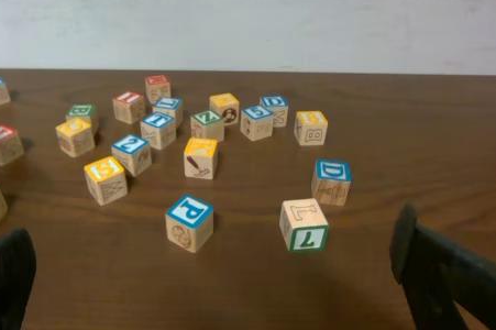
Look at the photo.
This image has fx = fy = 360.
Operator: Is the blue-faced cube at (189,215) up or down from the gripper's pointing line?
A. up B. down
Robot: B. down
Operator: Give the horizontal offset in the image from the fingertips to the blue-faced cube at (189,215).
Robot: left: 1.7 centimetres
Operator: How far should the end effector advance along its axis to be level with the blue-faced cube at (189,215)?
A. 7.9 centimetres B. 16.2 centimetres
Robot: B. 16.2 centimetres
